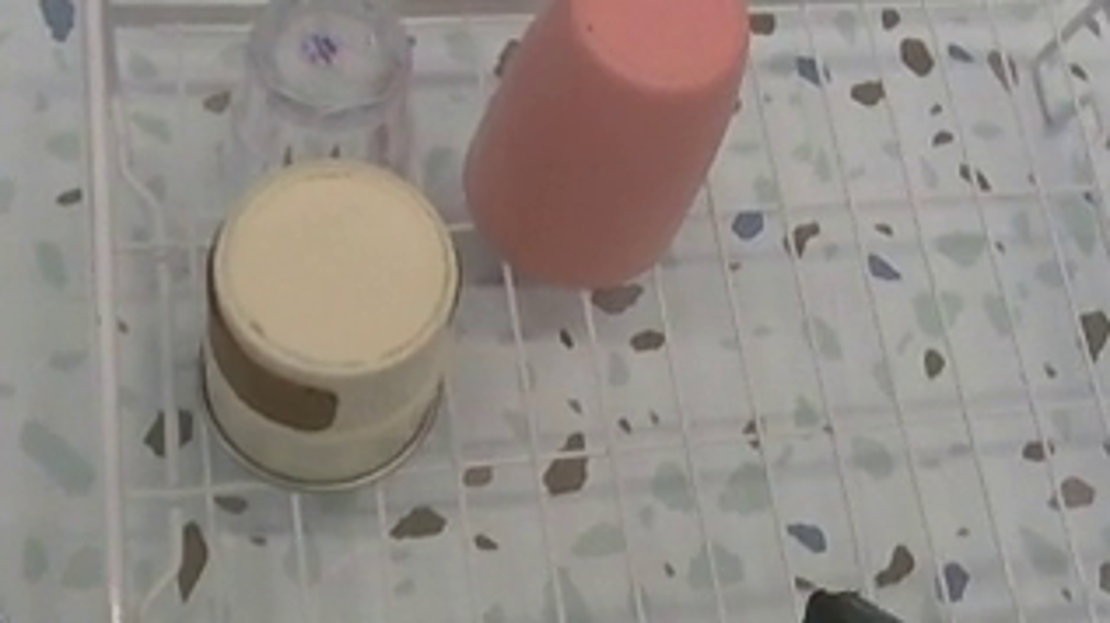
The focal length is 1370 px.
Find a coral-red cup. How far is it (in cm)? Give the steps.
Location: (611, 106)
Endpoints: (510, 67), (711, 157)
Size in the image = √((711 − 510)² + (157 − 67)²) = 220 px
Real size ≈ 6.5 cm
Distance from the camera = focal length × real size / size in the image = 1370 × 6.5 / 220 = 40.5 cm
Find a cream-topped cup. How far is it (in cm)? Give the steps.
Location: (330, 264)
Endpoints: (210, 316), (447, 331)
Size in the image = √((447 − 210)² + (331 − 316)²) = 237 px
Real size ≈ 6.2 cm
Distance from the camera = focal length × real size / size in the image = 1370 × 6.2 / 237 = 35.8 cm
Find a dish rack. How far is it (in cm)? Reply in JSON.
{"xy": [1038, 334], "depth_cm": 54.5}
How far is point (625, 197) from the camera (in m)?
0.412
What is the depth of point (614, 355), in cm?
50.9
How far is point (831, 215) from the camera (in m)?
0.547
